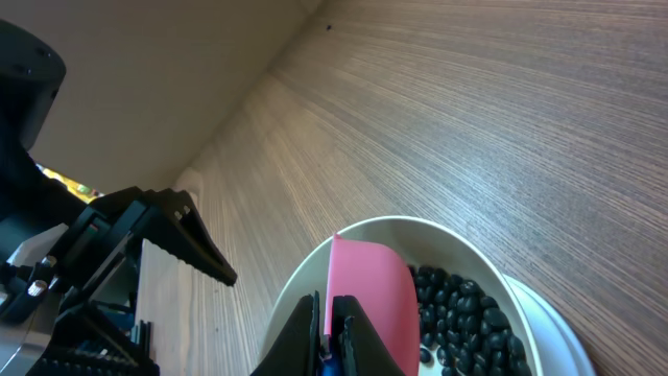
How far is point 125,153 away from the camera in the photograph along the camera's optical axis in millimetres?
785

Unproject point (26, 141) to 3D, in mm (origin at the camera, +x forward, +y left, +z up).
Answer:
(197, 178, 27)

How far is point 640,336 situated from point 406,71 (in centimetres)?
35.3

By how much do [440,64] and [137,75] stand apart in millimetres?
631

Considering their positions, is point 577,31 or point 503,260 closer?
point 503,260

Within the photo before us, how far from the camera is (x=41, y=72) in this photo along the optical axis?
18.3 centimetres

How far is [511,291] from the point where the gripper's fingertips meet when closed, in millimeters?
91

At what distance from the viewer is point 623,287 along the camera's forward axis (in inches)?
7.80

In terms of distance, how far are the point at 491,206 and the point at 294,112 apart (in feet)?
1.33

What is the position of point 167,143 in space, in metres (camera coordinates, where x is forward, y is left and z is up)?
(0.807, 0.390, 0.104)

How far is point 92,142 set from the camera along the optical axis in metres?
0.75

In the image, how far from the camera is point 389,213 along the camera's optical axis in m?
0.34

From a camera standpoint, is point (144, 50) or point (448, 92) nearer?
point (448, 92)

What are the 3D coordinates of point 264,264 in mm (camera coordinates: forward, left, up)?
(442, 86, -101)

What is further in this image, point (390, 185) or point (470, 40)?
point (470, 40)

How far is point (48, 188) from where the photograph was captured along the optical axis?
0.21 meters

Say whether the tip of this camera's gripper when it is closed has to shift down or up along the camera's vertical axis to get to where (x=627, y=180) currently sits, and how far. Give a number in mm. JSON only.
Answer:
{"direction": "up", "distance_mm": 39}

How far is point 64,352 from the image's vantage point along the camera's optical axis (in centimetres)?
21.7

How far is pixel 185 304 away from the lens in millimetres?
534

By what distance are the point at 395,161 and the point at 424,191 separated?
0.197 ft

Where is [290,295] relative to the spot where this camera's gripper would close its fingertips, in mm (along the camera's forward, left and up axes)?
(137, 27, -39)

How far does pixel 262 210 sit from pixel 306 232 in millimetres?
123

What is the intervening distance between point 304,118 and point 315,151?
99mm

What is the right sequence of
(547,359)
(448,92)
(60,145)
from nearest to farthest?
(547,359)
(448,92)
(60,145)

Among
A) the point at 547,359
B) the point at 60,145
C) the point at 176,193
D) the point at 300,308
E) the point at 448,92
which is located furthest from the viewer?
the point at 60,145

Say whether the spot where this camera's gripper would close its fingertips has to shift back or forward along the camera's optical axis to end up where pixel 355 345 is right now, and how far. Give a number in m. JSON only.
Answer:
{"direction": "back", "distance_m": 0.030}

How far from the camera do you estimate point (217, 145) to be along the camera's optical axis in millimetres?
794
